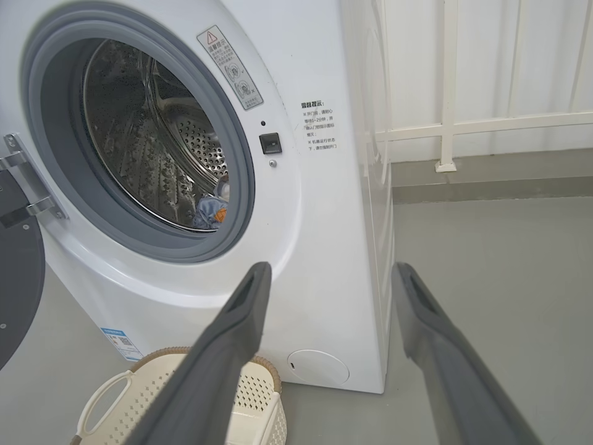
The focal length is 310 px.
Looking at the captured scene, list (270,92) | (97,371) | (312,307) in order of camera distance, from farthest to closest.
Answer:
(97,371) > (312,307) > (270,92)

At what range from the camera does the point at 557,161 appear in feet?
3.090

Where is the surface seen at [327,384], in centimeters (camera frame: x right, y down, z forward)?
(5.2, 27.5, 50.8)

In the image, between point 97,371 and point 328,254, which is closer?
point 328,254

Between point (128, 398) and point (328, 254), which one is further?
point (128, 398)

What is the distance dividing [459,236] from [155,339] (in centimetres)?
80.9

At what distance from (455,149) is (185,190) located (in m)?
0.933

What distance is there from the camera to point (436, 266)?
2.472 feet

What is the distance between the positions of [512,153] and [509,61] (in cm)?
34.1

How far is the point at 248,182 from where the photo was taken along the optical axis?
1.176ft

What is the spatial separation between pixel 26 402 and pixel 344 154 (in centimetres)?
87.0

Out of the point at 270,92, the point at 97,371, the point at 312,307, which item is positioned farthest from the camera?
the point at 97,371

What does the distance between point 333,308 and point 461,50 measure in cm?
89.1

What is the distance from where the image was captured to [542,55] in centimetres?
79.6

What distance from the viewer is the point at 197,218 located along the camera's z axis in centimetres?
58.8

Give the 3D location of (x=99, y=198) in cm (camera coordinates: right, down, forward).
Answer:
(-30.1, -3.7, 48.4)

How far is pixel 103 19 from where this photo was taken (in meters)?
0.310

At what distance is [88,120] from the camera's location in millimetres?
470

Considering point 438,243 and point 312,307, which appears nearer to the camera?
point 312,307

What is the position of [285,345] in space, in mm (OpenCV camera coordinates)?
(-16, 195, 483)

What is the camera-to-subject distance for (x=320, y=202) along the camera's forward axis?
326mm

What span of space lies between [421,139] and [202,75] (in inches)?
35.78

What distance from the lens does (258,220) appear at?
0.389 meters
